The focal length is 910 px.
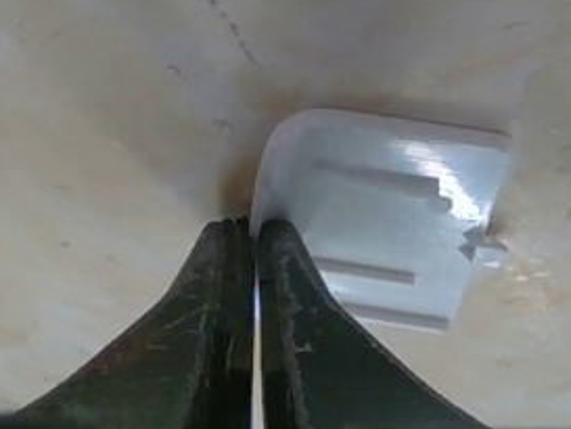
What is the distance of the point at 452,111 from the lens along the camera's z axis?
125 mm

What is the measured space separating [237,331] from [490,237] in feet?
0.193

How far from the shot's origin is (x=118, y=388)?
81 millimetres

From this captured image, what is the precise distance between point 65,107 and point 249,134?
28mm

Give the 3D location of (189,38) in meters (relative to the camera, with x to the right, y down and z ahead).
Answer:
(-0.013, -0.024, 0.122)

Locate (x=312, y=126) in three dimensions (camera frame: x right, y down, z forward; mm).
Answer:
(4, -13, 130)

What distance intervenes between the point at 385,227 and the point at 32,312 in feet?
0.269

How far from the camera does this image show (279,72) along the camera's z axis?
0.124 m

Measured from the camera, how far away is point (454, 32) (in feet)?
0.374

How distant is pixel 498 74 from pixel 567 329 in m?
0.062

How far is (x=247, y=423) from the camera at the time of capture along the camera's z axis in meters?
0.106

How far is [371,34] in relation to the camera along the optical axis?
11.6cm

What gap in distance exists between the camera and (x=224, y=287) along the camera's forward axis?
110 mm

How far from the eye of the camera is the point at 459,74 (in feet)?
0.391

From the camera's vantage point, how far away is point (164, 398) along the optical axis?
0.078 meters

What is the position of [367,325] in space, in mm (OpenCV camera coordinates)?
(15, 20, 169)

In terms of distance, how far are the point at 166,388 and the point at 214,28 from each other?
55 millimetres
